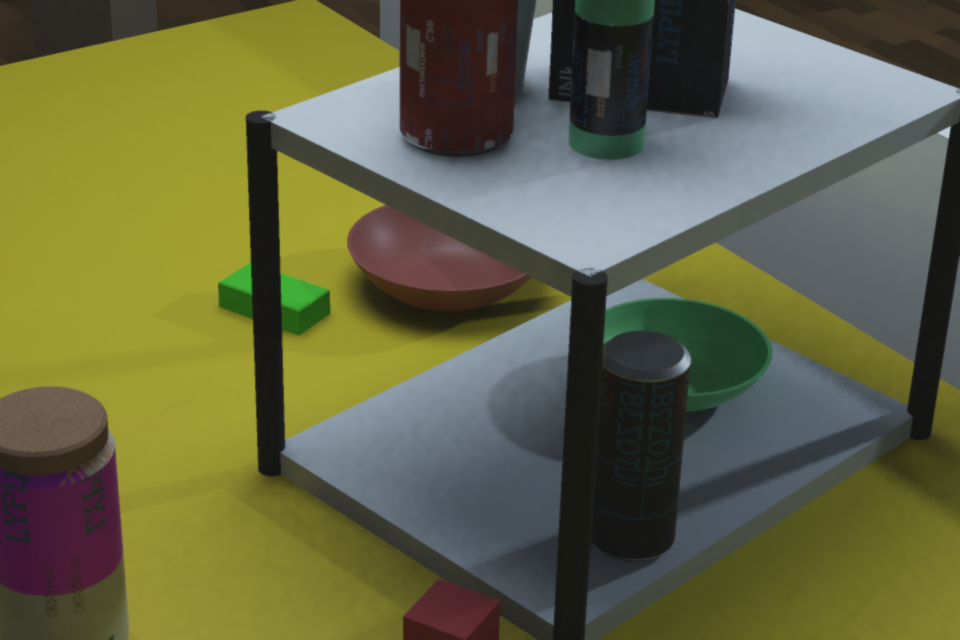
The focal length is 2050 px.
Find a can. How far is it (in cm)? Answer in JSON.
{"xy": [639, 445], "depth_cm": 118.0}
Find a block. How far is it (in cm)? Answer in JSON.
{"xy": [295, 299], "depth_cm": 148.1}
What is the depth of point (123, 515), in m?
1.284
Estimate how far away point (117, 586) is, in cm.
114.1
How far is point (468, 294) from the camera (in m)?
1.468
